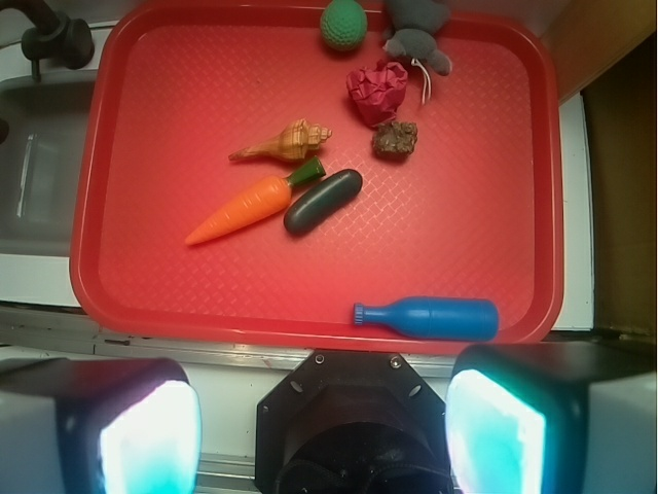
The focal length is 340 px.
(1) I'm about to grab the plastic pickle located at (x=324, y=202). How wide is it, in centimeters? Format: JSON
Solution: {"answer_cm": 2.7}
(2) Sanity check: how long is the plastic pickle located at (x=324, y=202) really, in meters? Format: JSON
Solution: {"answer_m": 0.073}
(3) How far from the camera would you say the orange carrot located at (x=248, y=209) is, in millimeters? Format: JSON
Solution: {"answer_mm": 266}
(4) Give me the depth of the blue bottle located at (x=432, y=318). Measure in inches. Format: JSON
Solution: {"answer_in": 10.1}
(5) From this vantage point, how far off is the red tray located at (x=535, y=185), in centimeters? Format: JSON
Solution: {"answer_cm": 28.6}
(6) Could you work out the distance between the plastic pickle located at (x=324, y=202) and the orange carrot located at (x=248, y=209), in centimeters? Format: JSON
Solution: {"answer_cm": 6.0}
